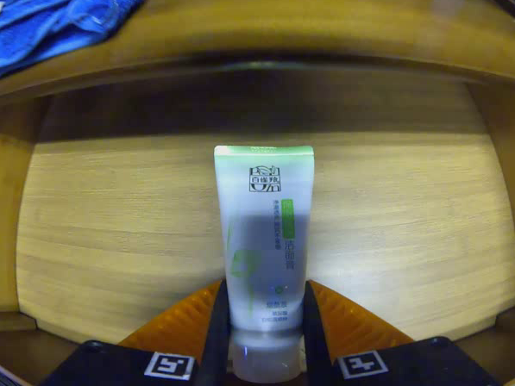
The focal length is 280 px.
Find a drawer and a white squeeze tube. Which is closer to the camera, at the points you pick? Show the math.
Drawer: at (97, 229), depth ~ 20.1 cm
White squeeze tube: at (264, 238), depth ~ 10.8 cm
Comparison: 10.8 < 20.1
Answer: white squeeze tube
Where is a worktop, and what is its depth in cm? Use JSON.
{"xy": [313, 22], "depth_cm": 11.7}
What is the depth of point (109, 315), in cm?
17.4
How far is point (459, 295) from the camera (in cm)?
17.3
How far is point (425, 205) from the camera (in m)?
0.204
